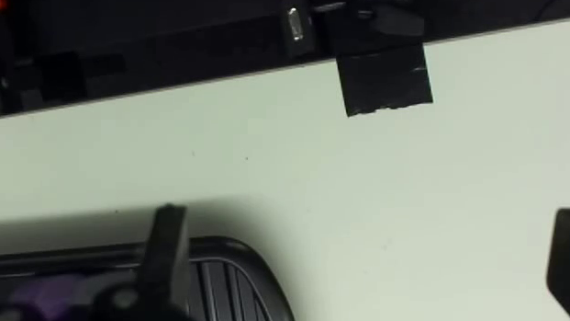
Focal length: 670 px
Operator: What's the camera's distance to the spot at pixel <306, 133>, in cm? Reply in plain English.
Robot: From the lens, the spot at pixel <306, 133> is about 41.7 centimeters away.
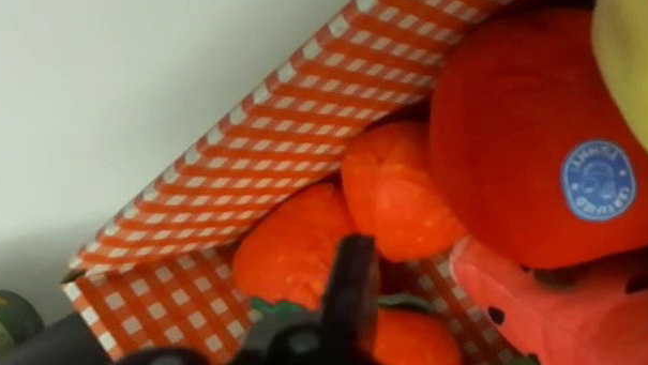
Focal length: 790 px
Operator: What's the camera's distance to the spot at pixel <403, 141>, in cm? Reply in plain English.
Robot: From the lens, the spot at pixel <403, 141> is about 26.6 centimeters away.
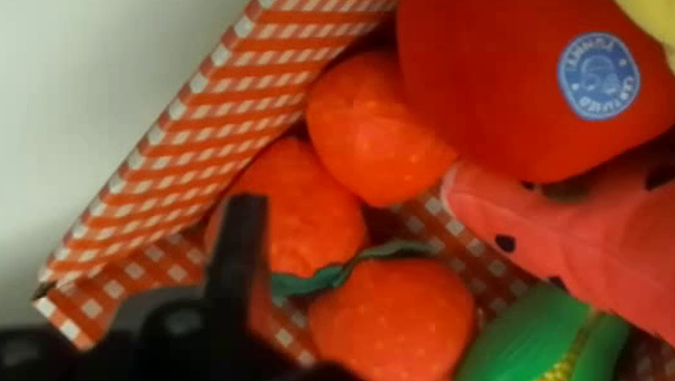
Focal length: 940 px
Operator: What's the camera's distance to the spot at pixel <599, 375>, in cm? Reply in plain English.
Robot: From the lens, the spot at pixel <599, 375> is about 30.4 centimeters away.
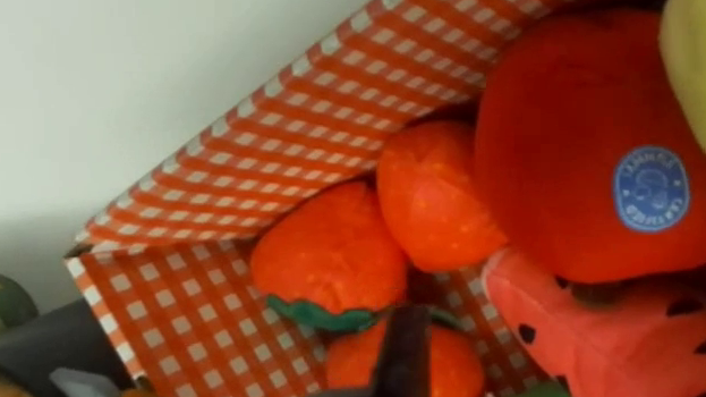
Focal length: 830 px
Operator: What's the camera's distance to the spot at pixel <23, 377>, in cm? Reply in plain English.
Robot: From the lens, the spot at pixel <23, 377> is about 30.2 centimeters away.
